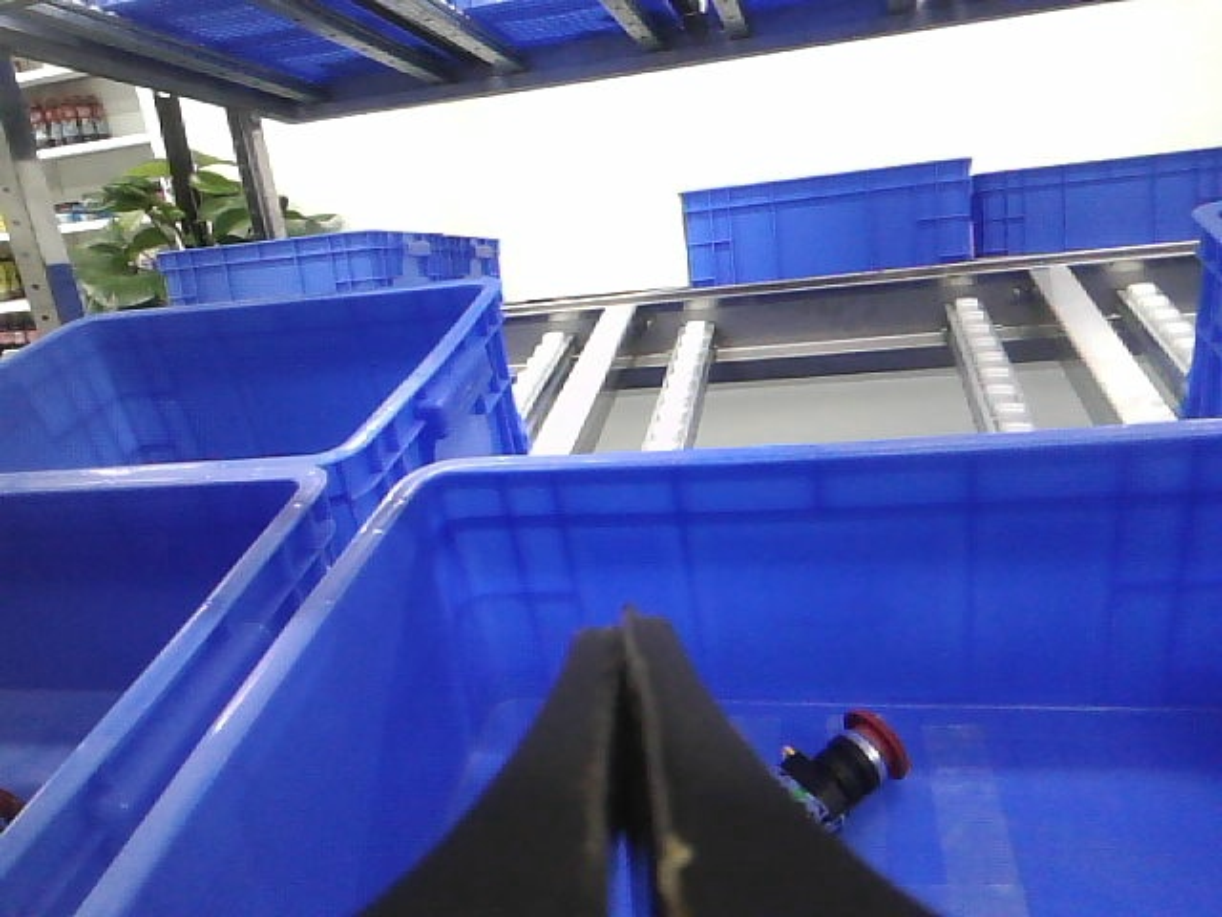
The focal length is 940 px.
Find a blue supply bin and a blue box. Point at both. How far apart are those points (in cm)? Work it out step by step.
Blue supply bin: pixel (1012, 593), depth ~ 46.7 cm
Blue box: pixel (905, 214), depth ~ 141.1 cm
Gap in the image plane ~ 47.8 cm
Depth gap = 141.1 - 46.7 = 94.4 cm
Total distance = sqrt(gap in the image plane**2 + depth gap**2) = sqrt(47.8**2 + 94.4**2) = 105.8 cm
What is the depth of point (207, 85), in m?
1.851
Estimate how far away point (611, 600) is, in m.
0.512
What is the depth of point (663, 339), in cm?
115.5
